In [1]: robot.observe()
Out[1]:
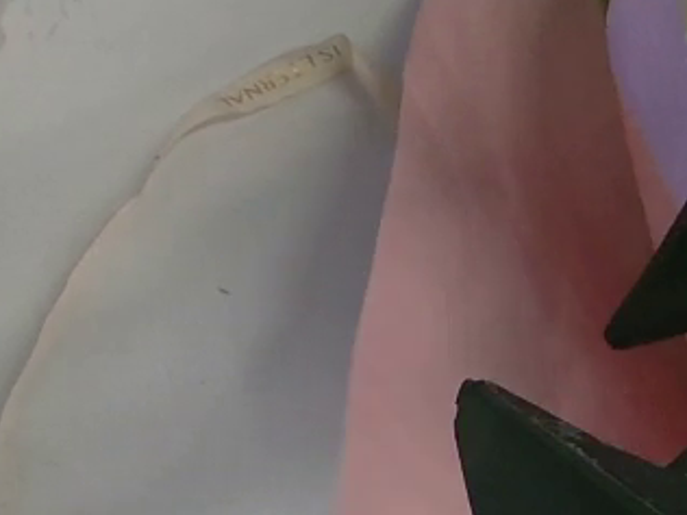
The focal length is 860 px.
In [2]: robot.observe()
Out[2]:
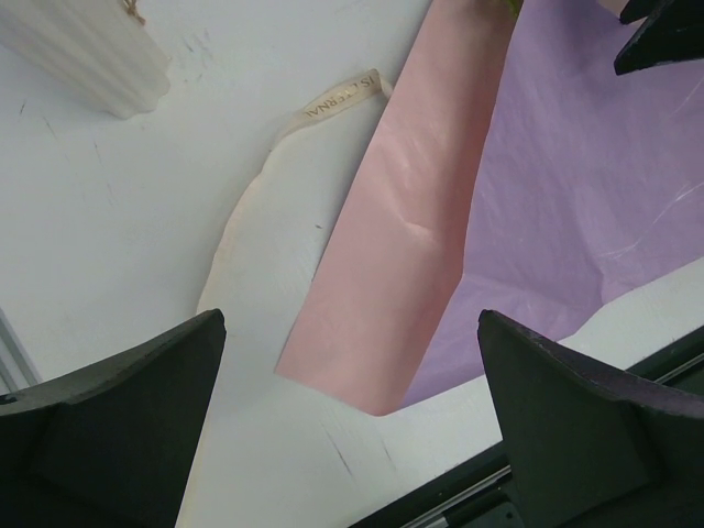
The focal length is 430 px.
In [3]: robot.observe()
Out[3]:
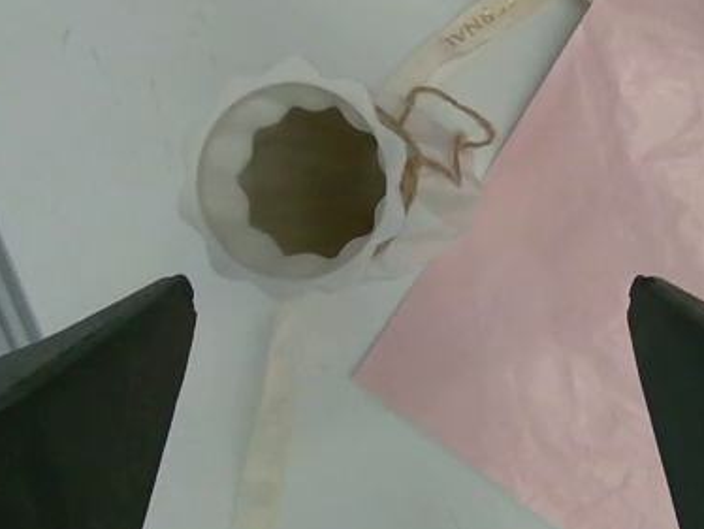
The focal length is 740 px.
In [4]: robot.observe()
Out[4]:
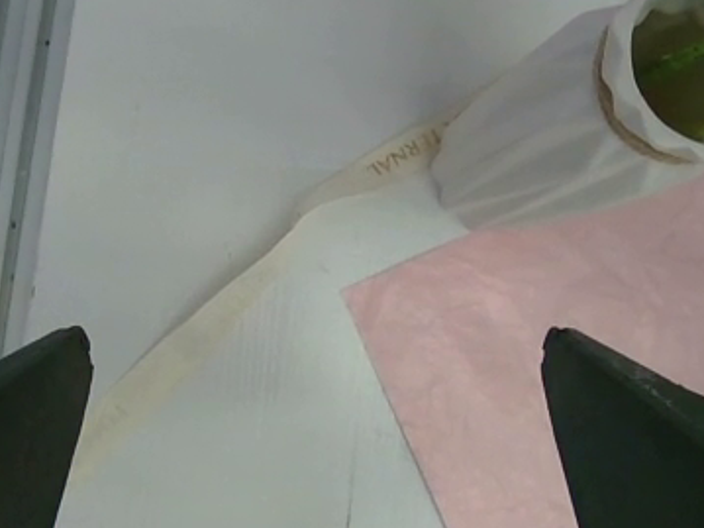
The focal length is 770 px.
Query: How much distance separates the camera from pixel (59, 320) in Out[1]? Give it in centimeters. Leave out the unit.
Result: 44
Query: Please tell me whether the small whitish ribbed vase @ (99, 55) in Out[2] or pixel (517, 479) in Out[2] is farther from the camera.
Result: small whitish ribbed vase @ (99, 55) in Out[2]
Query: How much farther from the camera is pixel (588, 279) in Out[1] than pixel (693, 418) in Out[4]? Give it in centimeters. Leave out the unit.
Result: 39
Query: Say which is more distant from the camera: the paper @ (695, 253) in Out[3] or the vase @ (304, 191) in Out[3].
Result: paper
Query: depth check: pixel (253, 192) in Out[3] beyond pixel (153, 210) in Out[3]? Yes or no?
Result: no
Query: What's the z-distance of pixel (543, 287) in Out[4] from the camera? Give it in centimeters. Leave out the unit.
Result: 49
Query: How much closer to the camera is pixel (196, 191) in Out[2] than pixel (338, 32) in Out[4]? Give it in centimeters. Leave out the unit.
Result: 8
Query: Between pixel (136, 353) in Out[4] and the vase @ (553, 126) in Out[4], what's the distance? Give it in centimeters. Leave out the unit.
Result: 28
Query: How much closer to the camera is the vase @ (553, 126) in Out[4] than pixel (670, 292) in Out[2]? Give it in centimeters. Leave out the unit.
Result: 14
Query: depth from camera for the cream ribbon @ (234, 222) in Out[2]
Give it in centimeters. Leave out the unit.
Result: 40
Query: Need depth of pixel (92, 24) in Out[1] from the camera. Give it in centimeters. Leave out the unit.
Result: 47
